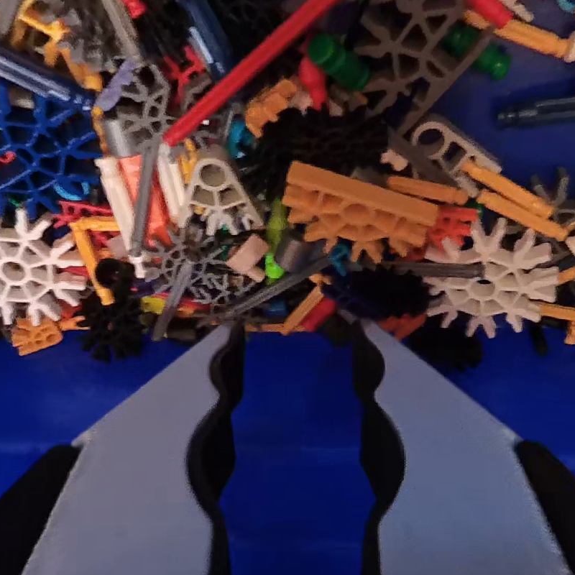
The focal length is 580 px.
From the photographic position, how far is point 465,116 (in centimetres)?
14.8

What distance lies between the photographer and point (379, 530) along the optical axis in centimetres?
7.3

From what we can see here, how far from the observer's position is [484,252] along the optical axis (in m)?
0.15

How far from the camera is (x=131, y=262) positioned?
0.17 m

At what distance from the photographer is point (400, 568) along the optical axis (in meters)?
0.07

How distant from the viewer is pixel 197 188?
0.16 metres

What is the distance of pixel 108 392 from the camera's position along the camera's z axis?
0.17m

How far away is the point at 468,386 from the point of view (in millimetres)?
167

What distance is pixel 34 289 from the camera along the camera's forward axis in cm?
17.5
